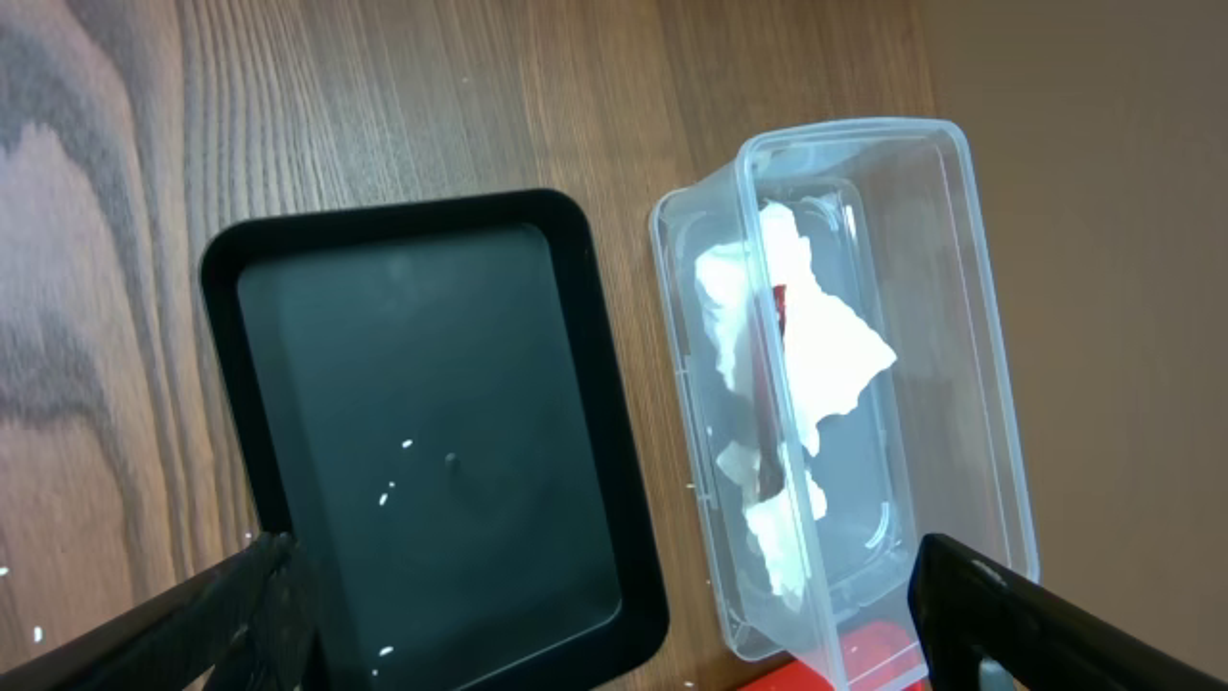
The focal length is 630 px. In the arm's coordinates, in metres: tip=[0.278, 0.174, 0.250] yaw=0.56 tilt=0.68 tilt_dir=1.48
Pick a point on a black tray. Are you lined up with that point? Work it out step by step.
Black tray: pixel (407, 317)
Going straight down, the gripper lands at: (391, 439)
Error right in the image ≈ 0.006 m
Error up in the image ≈ 0.066 m
Image right, in the arm's axes = (cos(yaw), sin(yaw)) = (cos(0.56), sin(0.56)) = (0.847, 0.531)
Image up, in the arm's axes = (-sin(yaw), cos(yaw)) = (-0.531, 0.847)
Move = error right * image right + error up * image up = 0.006 * (0.847, 0.531) + 0.066 * (-0.531, 0.847) = (-0.030, 0.059) m
Goal = tip + move = (0.278, 0.174) + (-0.030, 0.059) = (0.248, 0.233) m
Length of the move = sqrt((-0.030)^2 + 0.059^2) = 0.066 m
Lined up (within 0.02 m)? 0.066 >= 0.02, so no
